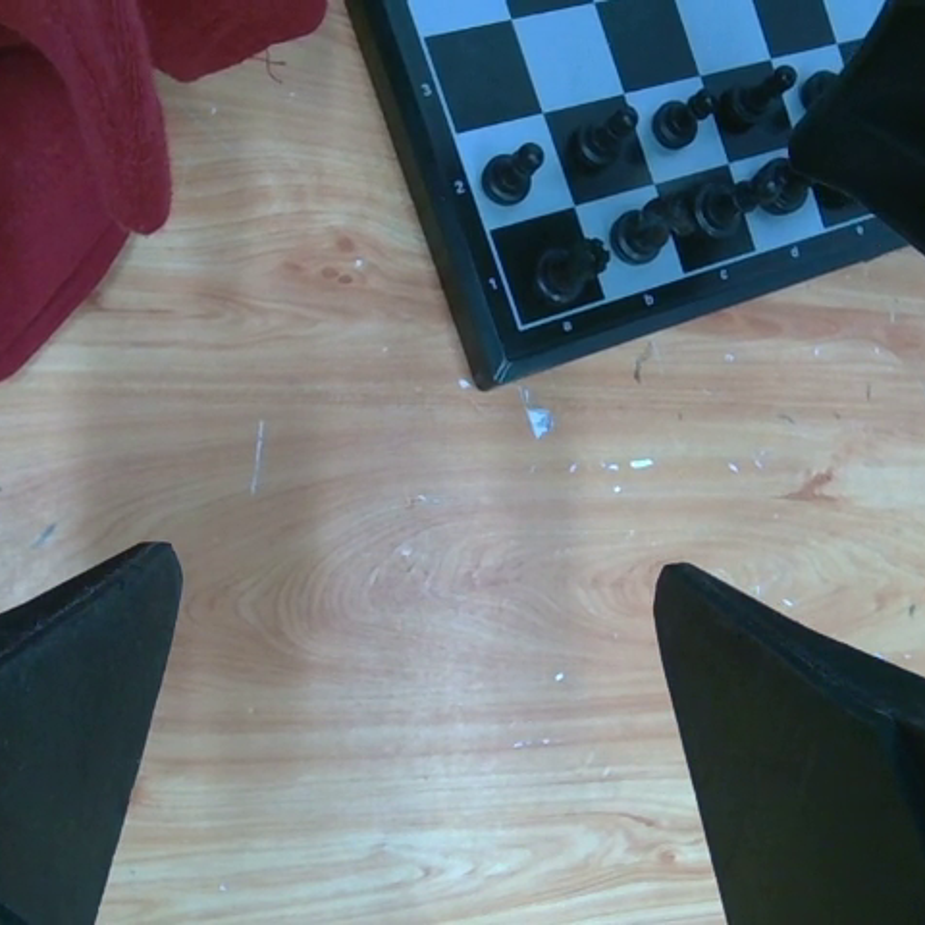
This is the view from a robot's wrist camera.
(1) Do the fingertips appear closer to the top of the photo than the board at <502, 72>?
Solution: no
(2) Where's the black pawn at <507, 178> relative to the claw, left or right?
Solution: right
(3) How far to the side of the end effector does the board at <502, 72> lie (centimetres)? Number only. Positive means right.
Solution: 2.4
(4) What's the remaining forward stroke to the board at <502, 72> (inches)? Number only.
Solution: 7.3
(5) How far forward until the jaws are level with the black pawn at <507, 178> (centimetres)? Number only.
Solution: 15.0
